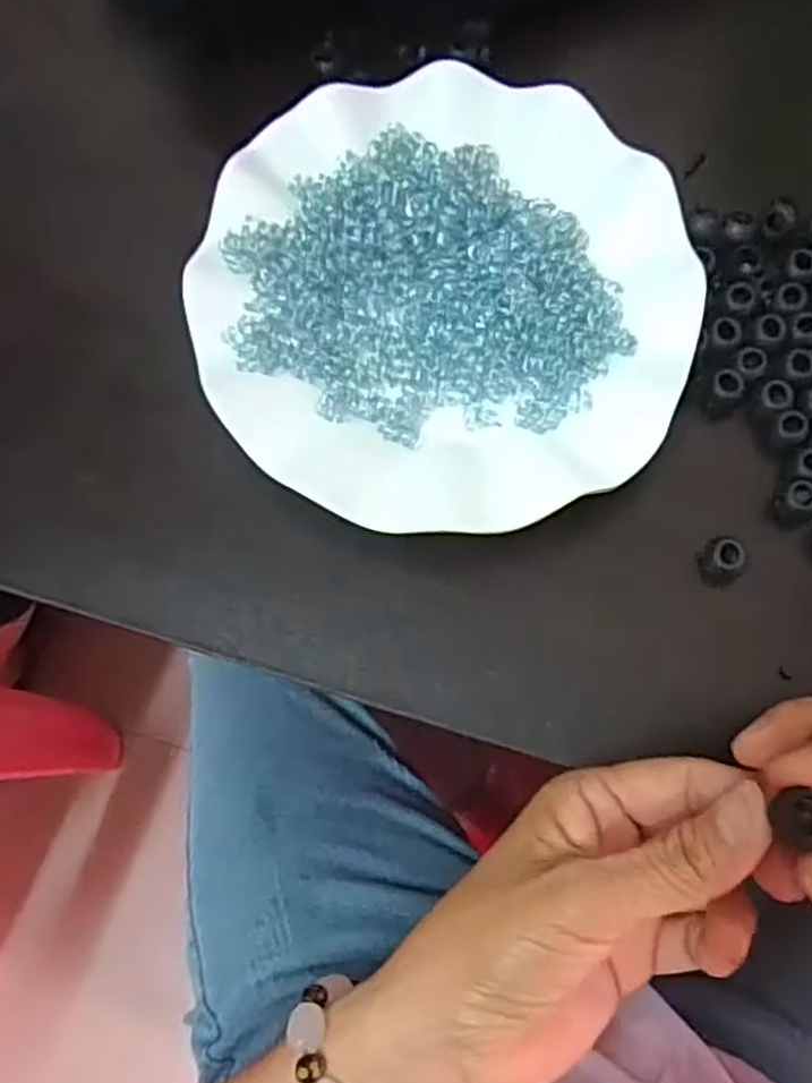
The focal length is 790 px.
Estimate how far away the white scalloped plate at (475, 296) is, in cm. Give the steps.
Endpoints: (182, 296), (705, 296)
Real span ≈ 19.9 cm
Apparent span = 705 - 182 = 523 px
Depth = focal length * real span / apparent span = 790 * 19.9 / 523 = 30.1 cm
